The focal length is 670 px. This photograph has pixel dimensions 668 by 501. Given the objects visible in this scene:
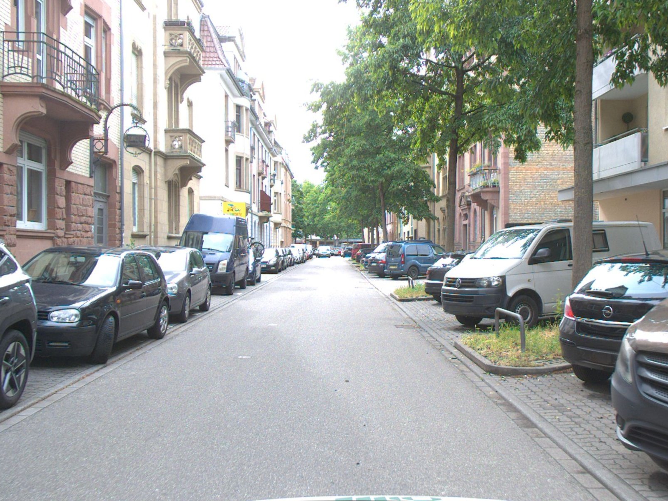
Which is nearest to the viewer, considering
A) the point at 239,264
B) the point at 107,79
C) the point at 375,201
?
the point at 107,79

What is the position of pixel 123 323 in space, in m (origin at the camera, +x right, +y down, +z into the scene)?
(-2.85, 0.94, 9.25)

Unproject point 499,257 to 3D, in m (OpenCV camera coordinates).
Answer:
(3.11, 0.13, 12.59)

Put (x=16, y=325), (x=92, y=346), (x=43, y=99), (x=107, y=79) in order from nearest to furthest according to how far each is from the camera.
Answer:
(x=16, y=325), (x=92, y=346), (x=43, y=99), (x=107, y=79)

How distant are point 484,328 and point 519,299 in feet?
2.99

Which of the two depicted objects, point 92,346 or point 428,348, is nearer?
point 92,346

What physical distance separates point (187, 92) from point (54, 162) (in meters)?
14.1

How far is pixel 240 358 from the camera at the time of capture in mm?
9354

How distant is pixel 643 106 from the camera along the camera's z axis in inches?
924

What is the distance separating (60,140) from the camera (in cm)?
1593

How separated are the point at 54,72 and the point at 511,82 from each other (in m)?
10.0

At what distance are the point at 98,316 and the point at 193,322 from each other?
17.0ft

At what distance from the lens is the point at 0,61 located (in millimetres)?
13044

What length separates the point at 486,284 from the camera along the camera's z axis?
12.3 m

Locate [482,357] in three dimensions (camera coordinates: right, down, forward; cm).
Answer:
(198, 136, 896)

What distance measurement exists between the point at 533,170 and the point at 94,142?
22.4m

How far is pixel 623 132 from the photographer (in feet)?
79.5

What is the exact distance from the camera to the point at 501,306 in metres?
12.1

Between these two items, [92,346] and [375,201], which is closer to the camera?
[92,346]

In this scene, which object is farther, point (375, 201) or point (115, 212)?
point (375, 201)

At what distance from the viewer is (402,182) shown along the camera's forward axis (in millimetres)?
44897

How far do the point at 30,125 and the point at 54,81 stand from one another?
4.18 ft

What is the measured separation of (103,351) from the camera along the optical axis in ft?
28.7
